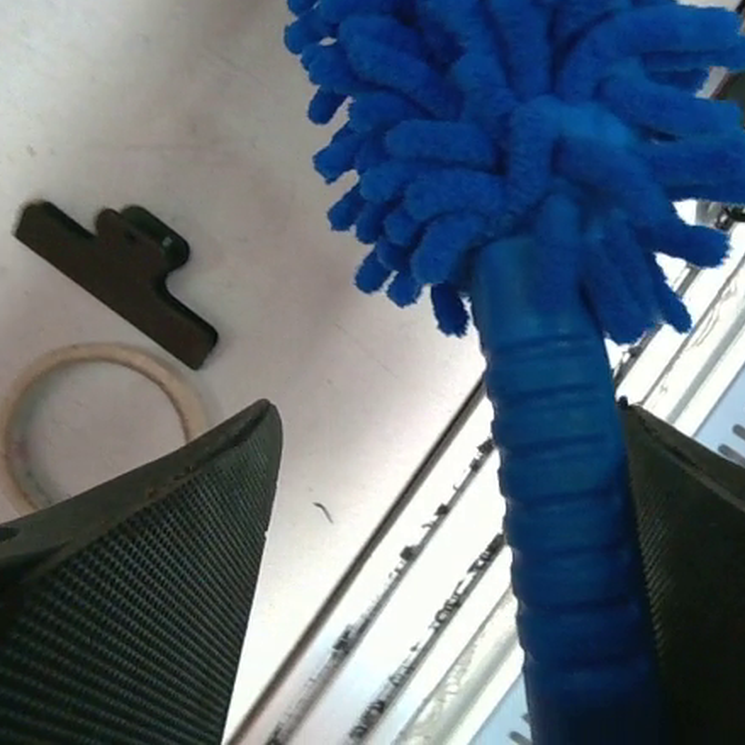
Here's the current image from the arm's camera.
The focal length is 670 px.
### Tell me how far the end effector's fingertips are from the black clip.
A: 114 millimetres
B: 196 millimetres
B

